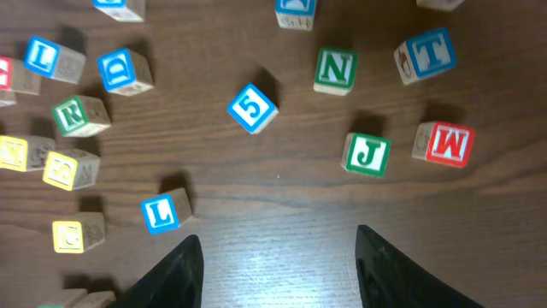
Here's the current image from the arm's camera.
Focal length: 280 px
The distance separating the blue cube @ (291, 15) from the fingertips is 19.0 cm.
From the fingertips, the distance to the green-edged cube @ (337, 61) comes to 16.8 cm.
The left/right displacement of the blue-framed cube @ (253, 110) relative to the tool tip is 1.5 cm to the left.
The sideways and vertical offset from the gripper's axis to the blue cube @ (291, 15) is 1.6 cm to the right and 7.9 cm up.
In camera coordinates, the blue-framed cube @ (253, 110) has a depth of 22.5 cm.
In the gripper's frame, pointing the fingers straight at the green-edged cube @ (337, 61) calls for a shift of 5.0 cm to the right and 4.7 cm up.
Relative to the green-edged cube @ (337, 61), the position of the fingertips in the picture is lower.
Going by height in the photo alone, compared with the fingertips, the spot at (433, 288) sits lower.
